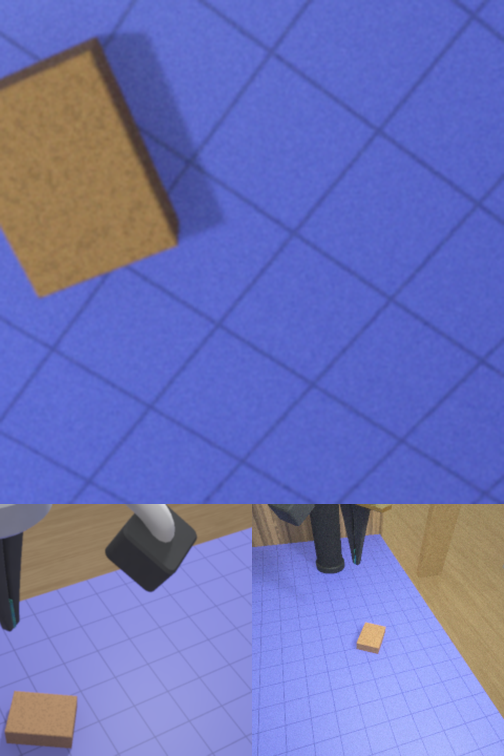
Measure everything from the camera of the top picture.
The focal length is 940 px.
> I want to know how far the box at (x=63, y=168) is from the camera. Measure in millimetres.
289 mm
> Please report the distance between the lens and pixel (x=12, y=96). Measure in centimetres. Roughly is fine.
28 cm
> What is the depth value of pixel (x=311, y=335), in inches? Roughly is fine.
14 in
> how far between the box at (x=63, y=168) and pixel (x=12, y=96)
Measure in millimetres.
26 mm
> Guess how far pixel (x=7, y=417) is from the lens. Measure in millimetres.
352 mm
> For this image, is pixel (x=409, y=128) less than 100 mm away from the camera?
no
